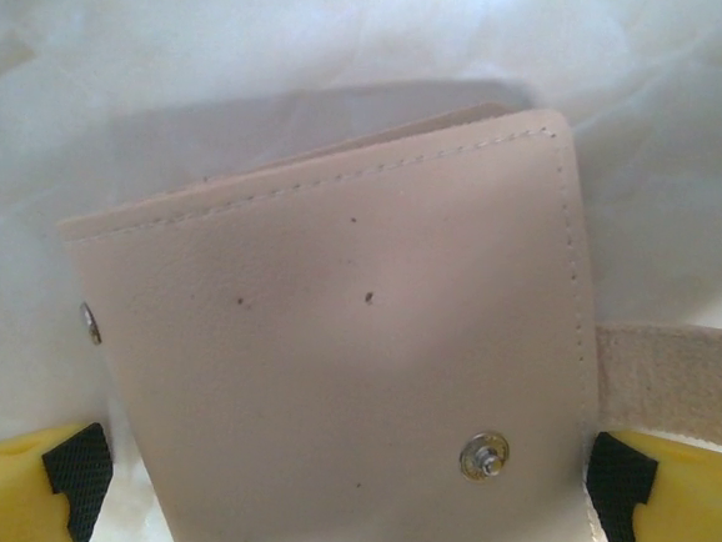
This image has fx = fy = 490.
Compute the depth of the spot at 662,320 in camera coordinates.
Options: 21.6 centimetres | 14.1 centimetres | 9.2 centimetres | 33.1 centimetres
9.2 centimetres

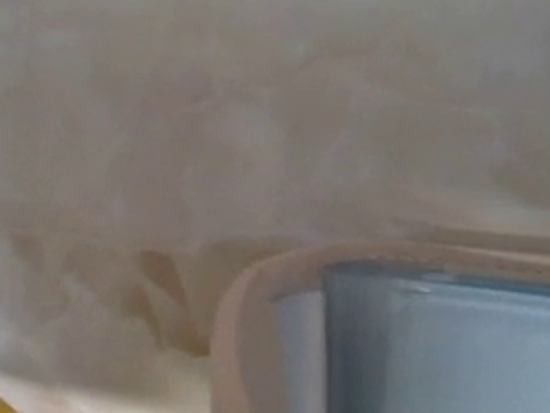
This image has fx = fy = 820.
Compute the depth of the spot at 461,57 in camera coordinates.
Options: 20.7 centimetres | 30.7 centimetres | 13.9 centimetres
13.9 centimetres

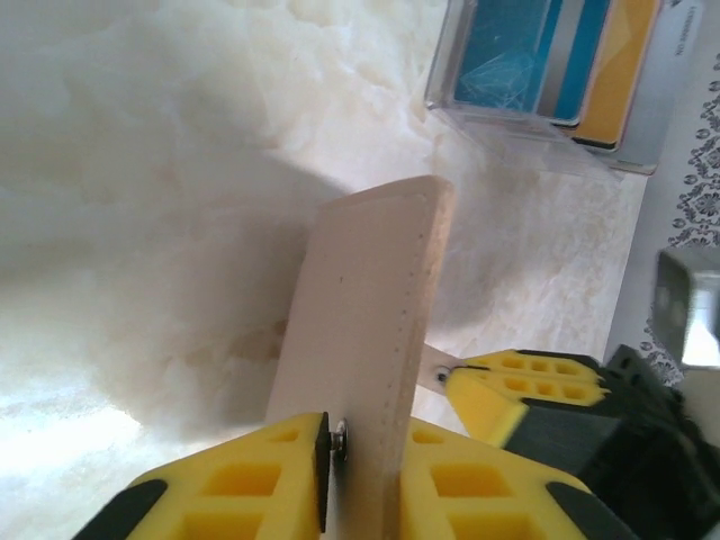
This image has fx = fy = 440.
Compute the depth of the spot at 474,97 in camera coordinates.
Options: 31.5 centimetres | 49.8 centimetres | 12.5 centimetres | 19.9 centimetres
19.9 centimetres

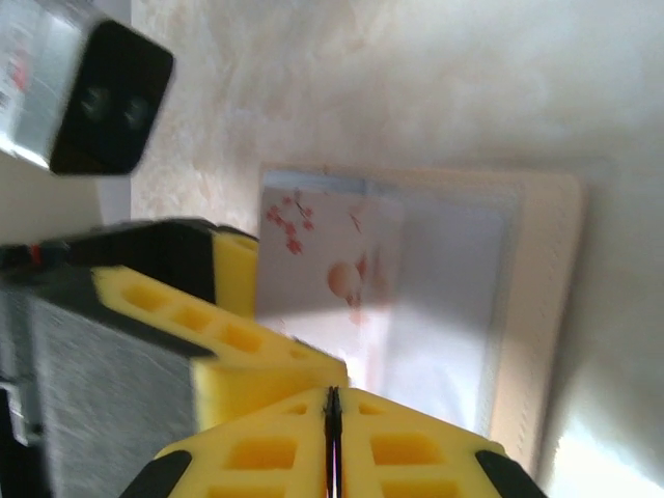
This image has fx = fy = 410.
Compute the depth of the spot at 503,264 in camera coordinates.
Options: 11.0 centimetres | 22.9 centimetres
11.0 centimetres

